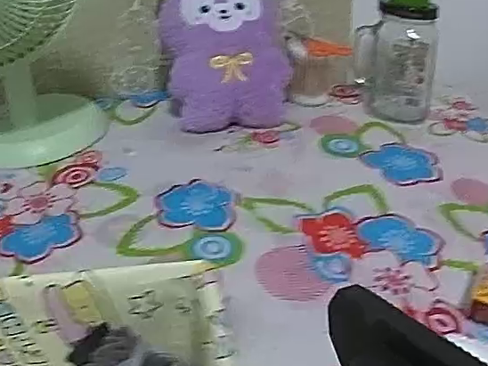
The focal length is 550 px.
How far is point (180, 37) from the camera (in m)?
0.59
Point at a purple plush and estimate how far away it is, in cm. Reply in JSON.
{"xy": [219, 28], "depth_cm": 57.6}
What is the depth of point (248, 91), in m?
0.58
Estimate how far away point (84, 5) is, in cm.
65.7
